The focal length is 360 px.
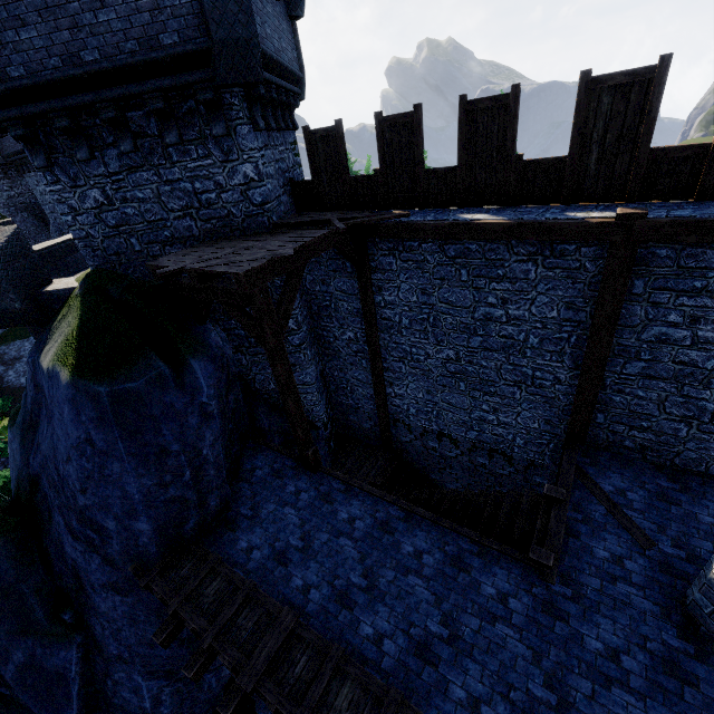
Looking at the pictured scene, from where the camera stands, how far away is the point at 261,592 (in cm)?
643

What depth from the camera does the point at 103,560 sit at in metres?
7.66

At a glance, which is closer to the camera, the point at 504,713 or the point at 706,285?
the point at 504,713

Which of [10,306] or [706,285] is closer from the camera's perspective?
[706,285]

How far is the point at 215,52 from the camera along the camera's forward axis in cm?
614

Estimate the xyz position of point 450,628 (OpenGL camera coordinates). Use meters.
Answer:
(1.46, -4.27, -5.61)

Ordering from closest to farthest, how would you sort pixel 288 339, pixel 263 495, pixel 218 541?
pixel 218 541
pixel 263 495
pixel 288 339

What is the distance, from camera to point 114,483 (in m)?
7.11

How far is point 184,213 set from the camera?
8.14 m

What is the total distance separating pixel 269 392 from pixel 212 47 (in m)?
7.94

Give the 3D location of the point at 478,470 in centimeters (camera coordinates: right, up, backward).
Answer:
(357, -334, -1054)

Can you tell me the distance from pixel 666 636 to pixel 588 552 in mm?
1319

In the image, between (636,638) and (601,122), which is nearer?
(636,638)

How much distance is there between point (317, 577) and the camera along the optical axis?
656 centimetres

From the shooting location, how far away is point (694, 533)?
626cm

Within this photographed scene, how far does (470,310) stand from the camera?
800 cm

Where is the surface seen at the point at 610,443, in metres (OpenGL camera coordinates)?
(5.58, -1.90, -7.84)

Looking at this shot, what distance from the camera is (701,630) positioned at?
5.08 metres

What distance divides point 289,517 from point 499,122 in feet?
29.4

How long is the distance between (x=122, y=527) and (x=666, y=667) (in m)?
9.42

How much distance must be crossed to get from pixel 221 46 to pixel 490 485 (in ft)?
39.3

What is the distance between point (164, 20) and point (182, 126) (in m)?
1.60

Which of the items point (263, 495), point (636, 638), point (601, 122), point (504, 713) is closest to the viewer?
point (504, 713)
